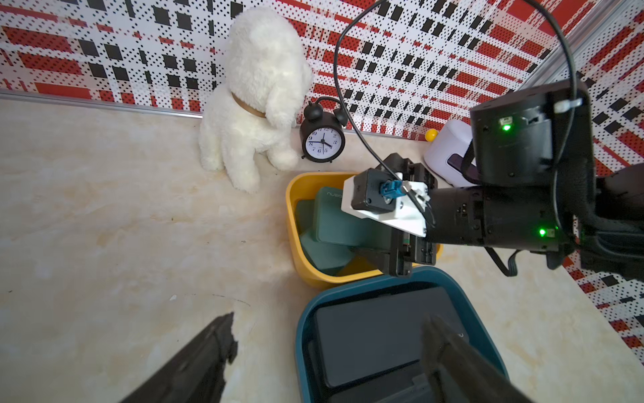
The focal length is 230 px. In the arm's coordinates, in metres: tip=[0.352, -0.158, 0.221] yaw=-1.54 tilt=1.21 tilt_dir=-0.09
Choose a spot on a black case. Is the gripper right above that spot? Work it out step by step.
Black case: pixel (376, 335)
Where the gripper would land: (265, 378)
Offset right in the image ≈ 0.109 m
Offset up in the image ≈ 0.034 m
Image right, in the arm's axes = (cos(yaw), sin(yaw)) = (cos(-1.54), sin(-1.54)) = (0.031, -1.000)
Image up, in the arm's axes = (-sin(yaw), cos(yaw)) = (1.000, 0.031)
Move = offset right * image right + offset up * image up = 0.109 * (0.031, -1.000) + 0.034 * (1.000, 0.031) = (0.037, -0.108) m
Target = tip + move = (0.352, -0.158) + (0.037, -0.108) = (0.389, -0.266) m
Distance to move = sqrt(0.037^2 + (-0.108)^2) = 0.114 m
Lined up (within 0.02 m)? 0.114 >= 0.02, so no
